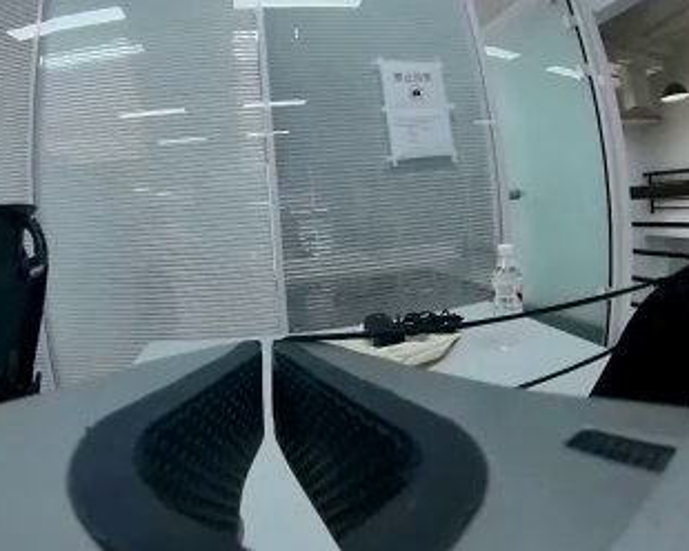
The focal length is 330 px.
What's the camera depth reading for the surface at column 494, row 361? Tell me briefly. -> The surface at column 494, row 361 sits 0.72 m from the camera.
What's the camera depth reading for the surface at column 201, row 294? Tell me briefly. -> The surface at column 201, row 294 sits 1.32 m from the camera.
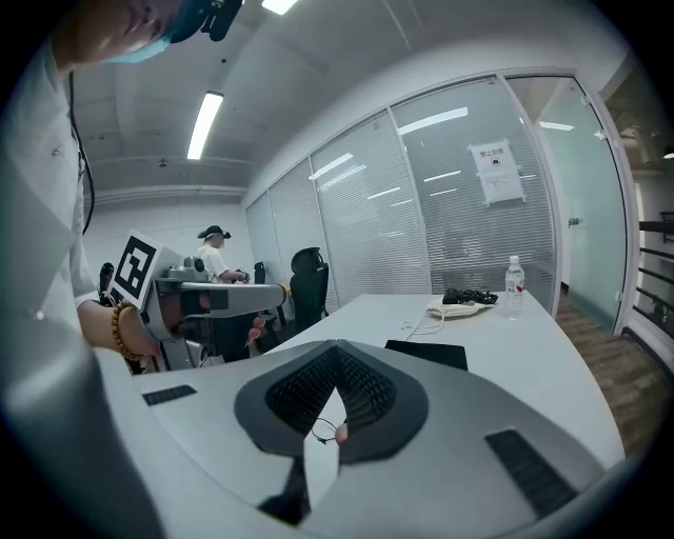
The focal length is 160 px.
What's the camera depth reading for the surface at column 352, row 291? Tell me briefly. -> The surface at column 352, row 291 sits 1.80 m from the camera.
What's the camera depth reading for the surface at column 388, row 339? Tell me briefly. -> The surface at column 388, row 339 sits 0.53 m from the camera.
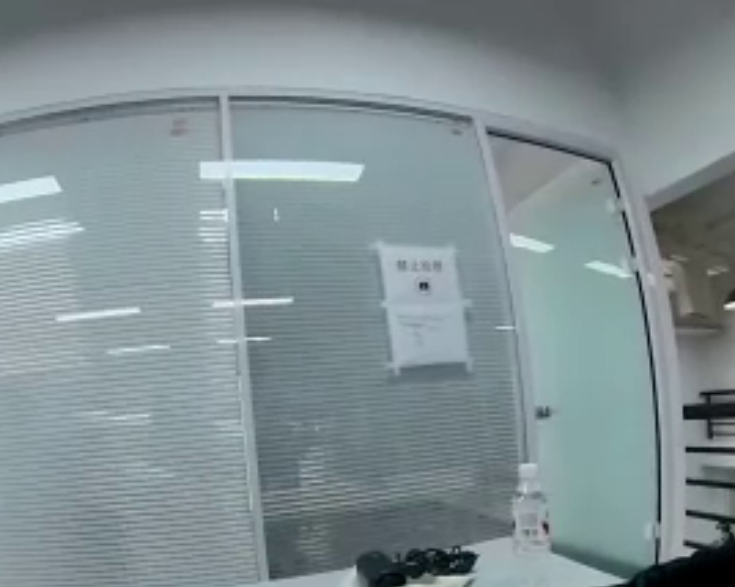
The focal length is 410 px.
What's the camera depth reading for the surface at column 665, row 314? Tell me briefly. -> The surface at column 665, row 314 sits 2.02 m from the camera.
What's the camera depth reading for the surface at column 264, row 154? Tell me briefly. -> The surface at column 264, row 154 sits 1.58 m from the camera.
